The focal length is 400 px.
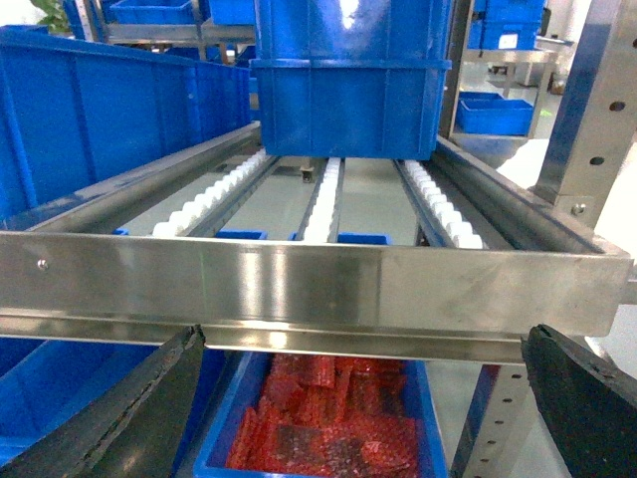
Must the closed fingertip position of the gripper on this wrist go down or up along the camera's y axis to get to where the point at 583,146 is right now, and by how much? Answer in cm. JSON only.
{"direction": "up", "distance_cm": 11.4}

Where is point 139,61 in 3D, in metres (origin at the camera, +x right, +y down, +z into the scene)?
(-0.264, -0.267, 0.564)

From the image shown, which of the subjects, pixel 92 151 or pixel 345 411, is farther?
pixel 345 411

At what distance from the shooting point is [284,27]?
2.209 ft

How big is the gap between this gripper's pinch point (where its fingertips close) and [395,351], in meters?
0.224

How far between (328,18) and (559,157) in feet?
1.515

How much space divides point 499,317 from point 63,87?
18.59 inches

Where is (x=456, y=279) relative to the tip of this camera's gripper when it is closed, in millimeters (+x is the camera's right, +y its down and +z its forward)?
(83, -1, 180)

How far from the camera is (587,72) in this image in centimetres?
33.5

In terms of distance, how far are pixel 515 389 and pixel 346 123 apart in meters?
0.503

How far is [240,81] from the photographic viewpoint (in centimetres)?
100.9

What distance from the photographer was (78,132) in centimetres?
44.1

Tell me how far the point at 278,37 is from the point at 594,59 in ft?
1.673

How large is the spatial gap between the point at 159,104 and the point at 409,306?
54.4 cm

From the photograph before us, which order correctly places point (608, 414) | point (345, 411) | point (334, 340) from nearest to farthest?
point (608, 414)
point (334, 340)
point (345, 411)

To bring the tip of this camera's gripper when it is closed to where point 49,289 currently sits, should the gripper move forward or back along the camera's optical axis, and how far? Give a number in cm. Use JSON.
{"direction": "forward", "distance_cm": 20.6}

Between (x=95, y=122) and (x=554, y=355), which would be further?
(x=95, y=122)

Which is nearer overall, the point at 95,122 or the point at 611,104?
the point at 611,104

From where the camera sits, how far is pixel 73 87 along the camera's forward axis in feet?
1.409

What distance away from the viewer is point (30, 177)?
0.374 meters

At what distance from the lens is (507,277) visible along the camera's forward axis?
0.912 ft

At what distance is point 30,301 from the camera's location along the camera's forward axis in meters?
0.312

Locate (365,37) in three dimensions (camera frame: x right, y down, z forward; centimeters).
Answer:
(6.7, -35.3, 66.2)

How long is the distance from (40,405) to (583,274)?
0.930m

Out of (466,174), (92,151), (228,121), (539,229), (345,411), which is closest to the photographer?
(539,229)

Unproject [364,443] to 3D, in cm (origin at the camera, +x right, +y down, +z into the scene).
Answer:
(6.5, 32.2, 65.8)

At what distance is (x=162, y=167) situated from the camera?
52.3 cm
